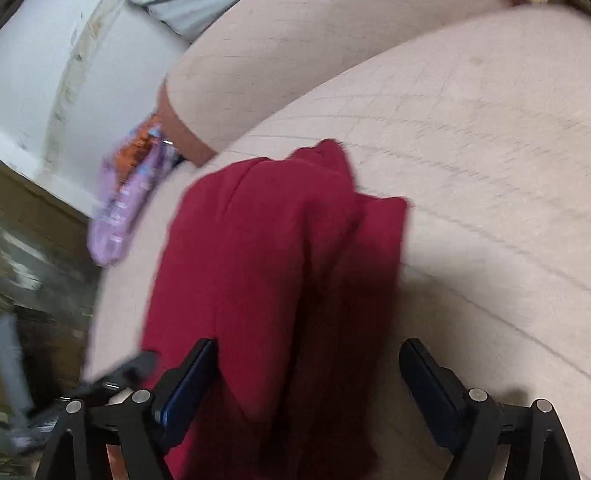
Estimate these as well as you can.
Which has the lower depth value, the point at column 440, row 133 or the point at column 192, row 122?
point at column 440, row 133
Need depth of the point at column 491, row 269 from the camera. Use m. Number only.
0.09
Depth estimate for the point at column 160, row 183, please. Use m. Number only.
0.58
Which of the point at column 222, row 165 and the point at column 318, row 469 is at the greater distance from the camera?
point at column 222, row 165
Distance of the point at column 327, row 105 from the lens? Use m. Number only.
0.27
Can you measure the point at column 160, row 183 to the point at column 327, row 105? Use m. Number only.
0.47
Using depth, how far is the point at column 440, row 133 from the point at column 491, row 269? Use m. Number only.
0.10
